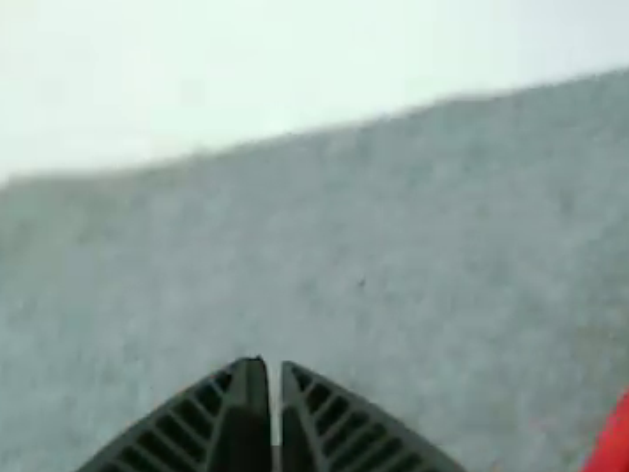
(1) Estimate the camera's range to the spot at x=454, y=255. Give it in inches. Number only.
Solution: 17.9
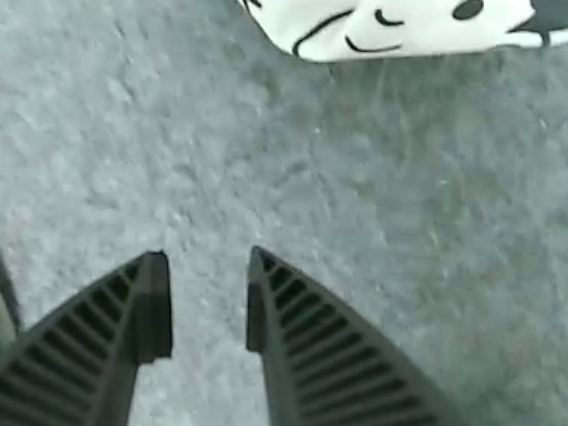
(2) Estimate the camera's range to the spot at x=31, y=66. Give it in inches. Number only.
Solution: 10.8
